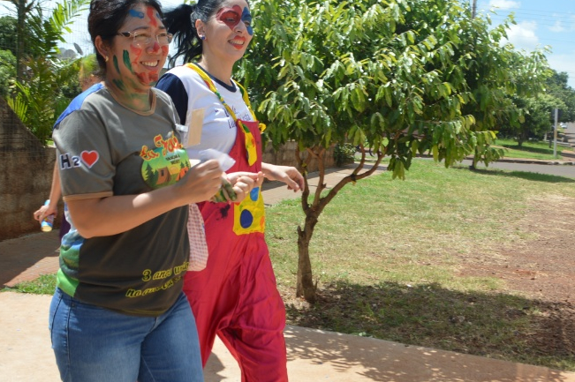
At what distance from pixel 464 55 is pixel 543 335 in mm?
2144

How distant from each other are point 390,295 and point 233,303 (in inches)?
134

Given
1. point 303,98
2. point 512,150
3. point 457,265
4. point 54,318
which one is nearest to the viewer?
point 54,318

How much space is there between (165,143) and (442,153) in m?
2.95

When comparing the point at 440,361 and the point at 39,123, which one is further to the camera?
the point at 39,123

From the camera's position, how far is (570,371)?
162 inches

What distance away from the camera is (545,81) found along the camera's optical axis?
13747 millimetres

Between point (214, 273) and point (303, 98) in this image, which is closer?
point (214, 273)

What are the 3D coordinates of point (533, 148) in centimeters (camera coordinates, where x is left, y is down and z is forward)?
(-1506, -260, 4011)

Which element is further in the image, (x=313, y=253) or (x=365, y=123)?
(x=313, y=253)

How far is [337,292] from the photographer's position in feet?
19.1

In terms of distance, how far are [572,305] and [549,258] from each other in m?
2.15

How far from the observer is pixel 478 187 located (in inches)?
606

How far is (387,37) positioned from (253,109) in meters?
1.06

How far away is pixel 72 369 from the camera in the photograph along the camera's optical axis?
1.82 m

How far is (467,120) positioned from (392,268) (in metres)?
2.75

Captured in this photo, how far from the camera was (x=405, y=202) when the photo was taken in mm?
11937

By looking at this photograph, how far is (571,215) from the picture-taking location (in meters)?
11.7

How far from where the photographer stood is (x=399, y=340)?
465cm

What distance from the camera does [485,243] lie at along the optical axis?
28.4 ft

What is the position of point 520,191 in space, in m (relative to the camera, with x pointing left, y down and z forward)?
(-5.33, 0.02, 15.06)

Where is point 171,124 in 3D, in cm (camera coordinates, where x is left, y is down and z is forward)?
(36, -21, 205)

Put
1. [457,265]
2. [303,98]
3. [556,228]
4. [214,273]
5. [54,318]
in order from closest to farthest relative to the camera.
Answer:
1. [54,318]
2. [214,273]
3. [303,98]
4. [457,265]
5. [556,228]
